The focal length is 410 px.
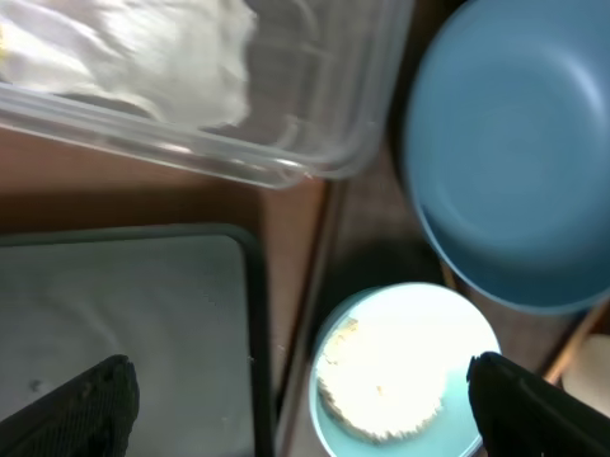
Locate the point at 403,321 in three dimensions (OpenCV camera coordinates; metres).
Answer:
(0.064, 0.061, 0.269)

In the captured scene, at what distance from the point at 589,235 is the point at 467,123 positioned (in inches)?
4.53

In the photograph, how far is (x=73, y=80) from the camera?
22.7 centimetres

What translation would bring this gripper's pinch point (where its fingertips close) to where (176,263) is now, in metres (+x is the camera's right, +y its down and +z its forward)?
(-0.076, -0.013, 0.154)

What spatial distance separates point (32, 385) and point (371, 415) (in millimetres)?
208

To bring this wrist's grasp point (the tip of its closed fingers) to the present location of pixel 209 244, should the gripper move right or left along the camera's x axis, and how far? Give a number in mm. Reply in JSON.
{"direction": "left", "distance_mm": 57}

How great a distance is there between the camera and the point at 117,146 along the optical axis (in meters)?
0.239

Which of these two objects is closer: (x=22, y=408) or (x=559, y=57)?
(x=22, y=408)

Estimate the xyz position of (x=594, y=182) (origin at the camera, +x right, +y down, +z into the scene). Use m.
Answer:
(0.208, -0.033, 0.297)

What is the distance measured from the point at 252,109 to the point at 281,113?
18 mm

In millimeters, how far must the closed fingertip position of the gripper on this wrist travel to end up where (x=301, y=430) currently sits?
207

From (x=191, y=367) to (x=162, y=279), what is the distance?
0.190 ft

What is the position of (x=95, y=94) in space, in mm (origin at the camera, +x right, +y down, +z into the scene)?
(-118, -76, 231)

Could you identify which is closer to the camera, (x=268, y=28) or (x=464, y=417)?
(x=268, y=28)

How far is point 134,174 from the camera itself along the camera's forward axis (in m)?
0.243

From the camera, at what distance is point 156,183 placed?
246 mm

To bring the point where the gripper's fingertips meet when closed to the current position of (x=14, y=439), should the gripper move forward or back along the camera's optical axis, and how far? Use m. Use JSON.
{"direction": "back", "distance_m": 0.035}

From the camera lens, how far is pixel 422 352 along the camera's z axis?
282 mm

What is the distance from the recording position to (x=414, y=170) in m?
0.275

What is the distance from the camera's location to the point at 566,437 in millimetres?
61

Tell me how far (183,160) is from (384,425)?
215 millimetres

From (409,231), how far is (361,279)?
0.154 feet

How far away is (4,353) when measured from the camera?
0.231 meters

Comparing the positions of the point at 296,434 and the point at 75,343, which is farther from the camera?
the point at 296,434

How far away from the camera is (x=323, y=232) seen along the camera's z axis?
0.885 feet
